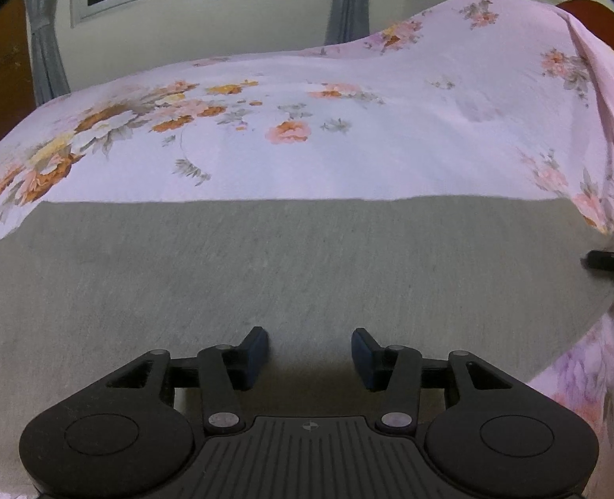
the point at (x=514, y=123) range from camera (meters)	0.405
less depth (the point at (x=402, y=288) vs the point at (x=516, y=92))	point at (x=402, y=288)
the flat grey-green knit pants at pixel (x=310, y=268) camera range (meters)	0.191
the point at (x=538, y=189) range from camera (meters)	0.319
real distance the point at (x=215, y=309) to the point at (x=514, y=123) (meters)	0.563
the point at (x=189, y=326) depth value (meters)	0.155
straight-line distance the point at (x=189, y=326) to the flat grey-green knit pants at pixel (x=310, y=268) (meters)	0.085
